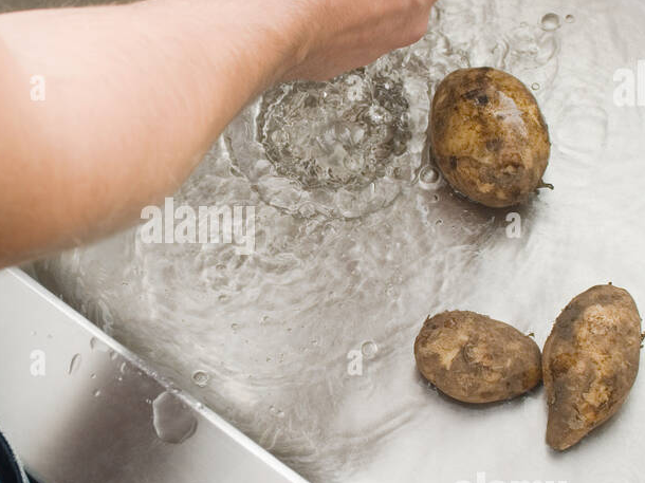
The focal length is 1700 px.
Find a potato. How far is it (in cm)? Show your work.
Pixel: (590, 363)
Endpoints: (563, 448), (613, 286)
Size in the image = √((613 − 563)² + (448 − 286)²) = 170 px
Actual size ≈ 8.4 cm
Depth = focal length × actual size ÷ size in the image = 1700 × 8.4 ÷ 170 = 84.0 cm
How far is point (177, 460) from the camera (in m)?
0.773
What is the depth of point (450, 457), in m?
0.882
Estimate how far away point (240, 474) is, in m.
0.764
